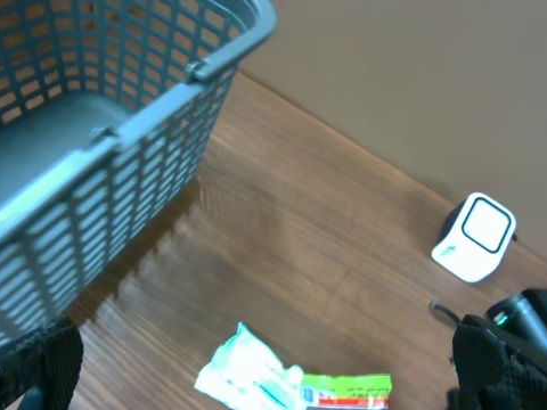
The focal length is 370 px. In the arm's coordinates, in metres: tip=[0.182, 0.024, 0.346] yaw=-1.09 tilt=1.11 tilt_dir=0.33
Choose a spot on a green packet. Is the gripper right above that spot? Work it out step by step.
Green packet: at (331, 392)
Going straight down, the gripper lands: below the picture
Error right in the picture ≈ 0.180 m
Error up in the picture ≈ 0.048 m
Picture right, in the arm's axes = (cos(yaw), sin(yaw)) = (cos(-1.09), sin(-1.09)) = (0.462, -0.887)
Picture up, in the arm's axes = (-sin(yaw), cos(yaw)) = (0.887, 0.462)
Move = error right × picture right + error up × picture up = 0.180 × (0.462, -0.887) + 0.048 × (0.887, 0.462) = (0.126, -0.137) m
Target = tip + move = (0.182, 0.024) + (0.126, -0.137) = (0.308, -0.113) m
Distance to move = √(0.126² + (-0.137)²) = 0.186 m
Lined up (within 0.02 m)? 0.186 ≥ 0.02, so no
